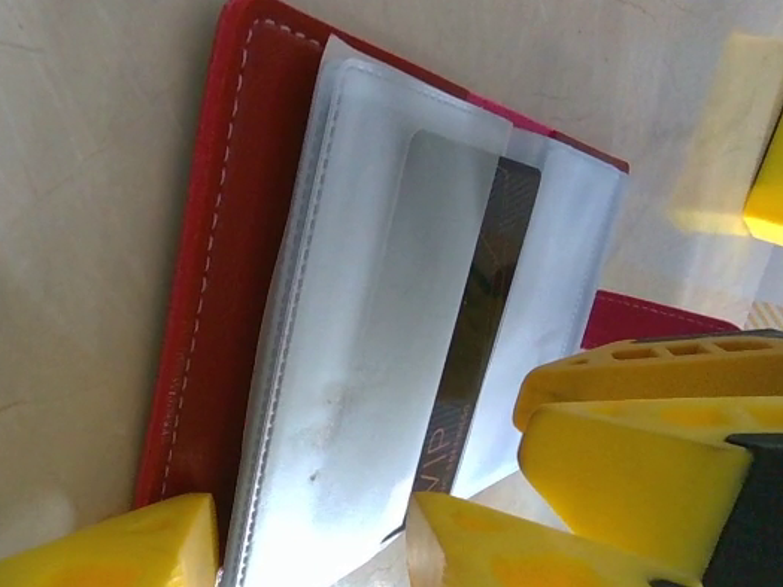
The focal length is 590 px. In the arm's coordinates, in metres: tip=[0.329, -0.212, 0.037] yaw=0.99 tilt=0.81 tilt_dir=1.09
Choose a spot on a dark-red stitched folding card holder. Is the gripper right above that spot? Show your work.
Dark-red stitched folding card holder: at (211, 271)
Where the gripper would land: (287, 508)
Offset right in the picture ~ -0.008 m
Offset up in the picture ~ 0.041 m
Picture right, in the arm's axes = (cos(yaw), sin(yaw)) = (cos(0.99), sin(0.99)) = (0.549, 0.836)
Picture up, in the arm's axes = (-sin(yaw), cos(yaw)) = (-0.836, 0.549)
Move = offset right * picture right + offset up * picture up = -0.008 * (0.549, 0.836) + 0.041 * (-0.836, 0.549) = (-0.039, 0.016) m
Target = tip + move = (0.329, -0.212) + (-0.039, 0.016) = (0.290, -0.196) m
Distance to move = sqrt((-0.039)**2 + 0.016**2) = 0.042 m
Lined up (within 0.02 m)? 0.042 >= 0.02, so no
